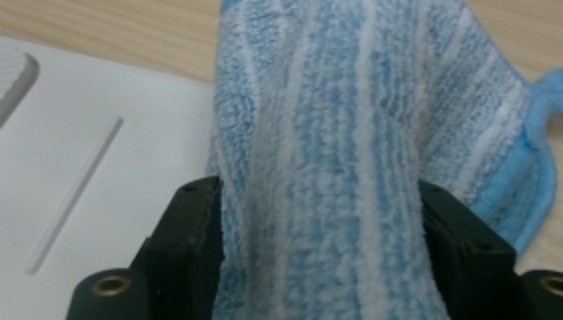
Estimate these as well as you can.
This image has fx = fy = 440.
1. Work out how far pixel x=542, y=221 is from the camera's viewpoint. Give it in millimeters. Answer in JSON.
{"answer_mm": 125}
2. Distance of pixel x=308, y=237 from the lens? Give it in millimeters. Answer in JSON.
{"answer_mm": 65}
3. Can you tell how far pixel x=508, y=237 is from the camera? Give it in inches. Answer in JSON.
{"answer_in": 4.5}
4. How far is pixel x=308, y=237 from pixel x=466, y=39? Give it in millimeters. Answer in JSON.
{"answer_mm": 73}
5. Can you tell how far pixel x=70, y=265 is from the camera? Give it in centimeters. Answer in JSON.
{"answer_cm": 13.1}
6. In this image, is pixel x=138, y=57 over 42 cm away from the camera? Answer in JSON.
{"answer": false}
